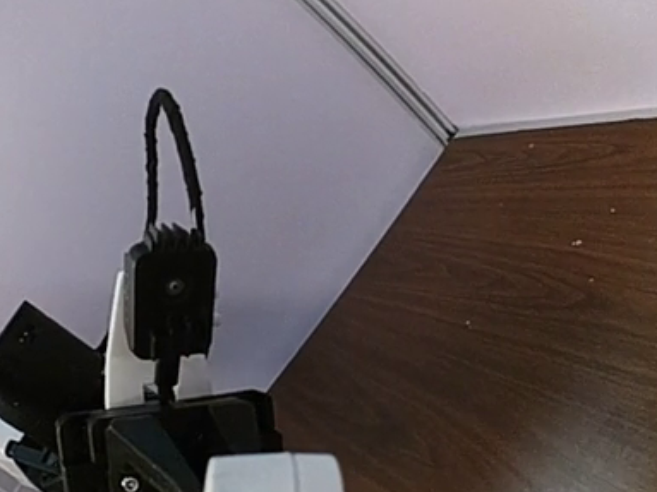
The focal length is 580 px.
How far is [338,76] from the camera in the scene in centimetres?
89.0

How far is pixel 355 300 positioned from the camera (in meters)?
0.798

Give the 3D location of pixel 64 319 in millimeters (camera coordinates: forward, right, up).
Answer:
(735, -359, -103)

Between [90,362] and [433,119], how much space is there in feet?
2.484

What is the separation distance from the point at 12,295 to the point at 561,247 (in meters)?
0.679

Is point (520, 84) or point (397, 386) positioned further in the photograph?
point (520, 84)

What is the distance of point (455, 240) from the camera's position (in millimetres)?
719

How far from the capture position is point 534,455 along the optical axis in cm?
42.8

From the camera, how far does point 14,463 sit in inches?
12.87

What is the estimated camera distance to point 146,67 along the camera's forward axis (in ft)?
2.497

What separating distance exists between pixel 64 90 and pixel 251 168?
0.291m

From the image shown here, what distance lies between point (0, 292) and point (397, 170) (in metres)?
0.633

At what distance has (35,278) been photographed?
715 mm

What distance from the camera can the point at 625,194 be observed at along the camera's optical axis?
53.7 cm

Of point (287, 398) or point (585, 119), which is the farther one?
point (287, 398)

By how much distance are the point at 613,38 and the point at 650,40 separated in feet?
0.152

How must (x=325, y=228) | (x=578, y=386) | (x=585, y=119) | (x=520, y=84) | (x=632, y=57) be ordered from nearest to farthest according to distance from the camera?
(x=578, y=386)
(x=632, y=57)
(x=585, y=119)
(x=520, y=84)
(x=325, y=228)

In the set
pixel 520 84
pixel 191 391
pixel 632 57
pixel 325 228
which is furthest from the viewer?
pixel 325 228

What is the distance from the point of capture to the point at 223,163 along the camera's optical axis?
819 mm

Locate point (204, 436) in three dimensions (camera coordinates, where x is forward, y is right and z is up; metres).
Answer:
(0.230, -0.050, -0.079)

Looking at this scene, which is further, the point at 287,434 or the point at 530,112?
the point at 530,112

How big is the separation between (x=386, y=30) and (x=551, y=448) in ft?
2.109

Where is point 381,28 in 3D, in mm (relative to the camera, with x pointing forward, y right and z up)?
(840, 86, 327)
